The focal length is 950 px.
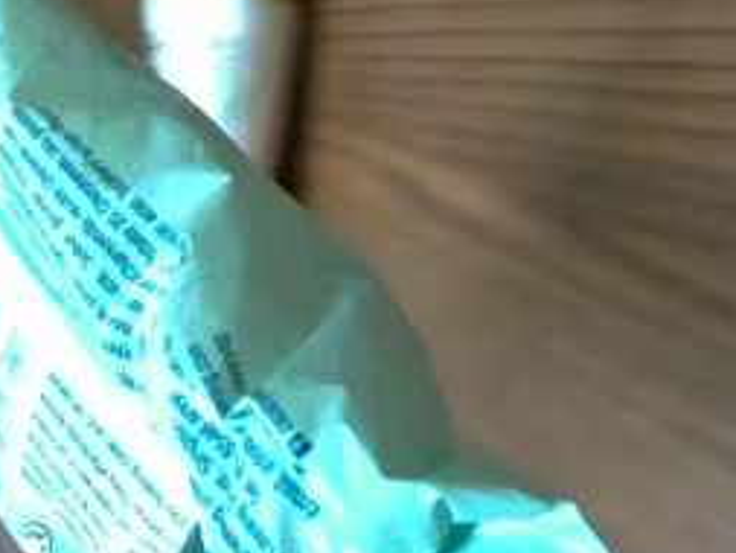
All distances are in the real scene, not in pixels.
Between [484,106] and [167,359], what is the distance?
184 mm

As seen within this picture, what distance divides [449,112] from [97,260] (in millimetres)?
179

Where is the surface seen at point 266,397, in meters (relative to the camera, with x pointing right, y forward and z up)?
(-0.009, 0.085, -0.011)

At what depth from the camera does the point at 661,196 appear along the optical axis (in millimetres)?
219

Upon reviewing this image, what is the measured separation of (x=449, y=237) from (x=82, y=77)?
0.553ft

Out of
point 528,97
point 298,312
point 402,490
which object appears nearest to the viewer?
point 402,490

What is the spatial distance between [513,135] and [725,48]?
63 mm

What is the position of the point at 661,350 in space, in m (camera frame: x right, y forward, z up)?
(0.066, 0.222, -0.017)

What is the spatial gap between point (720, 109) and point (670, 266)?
1.43 inches

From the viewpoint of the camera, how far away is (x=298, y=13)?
1.042ft

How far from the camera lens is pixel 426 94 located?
27.8 centimetres

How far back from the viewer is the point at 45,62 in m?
0.118

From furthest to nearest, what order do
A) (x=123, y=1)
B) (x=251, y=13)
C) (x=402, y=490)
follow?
(x=123, y=1), (x=251, y=13), (x=402, y=490)

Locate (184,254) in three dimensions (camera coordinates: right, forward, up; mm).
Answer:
(-19, 97, 2)

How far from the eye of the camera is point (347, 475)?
77 mm

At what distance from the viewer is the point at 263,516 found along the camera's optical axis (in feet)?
0.257

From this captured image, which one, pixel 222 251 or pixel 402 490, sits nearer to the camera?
pixel 402 490

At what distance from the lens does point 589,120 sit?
0.232m

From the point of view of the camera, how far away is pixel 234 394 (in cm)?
8.6

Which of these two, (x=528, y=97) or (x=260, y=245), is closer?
(x=260, y=245)

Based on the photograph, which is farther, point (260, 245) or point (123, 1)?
point (123, 1)

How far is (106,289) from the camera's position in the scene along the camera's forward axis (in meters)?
0.104
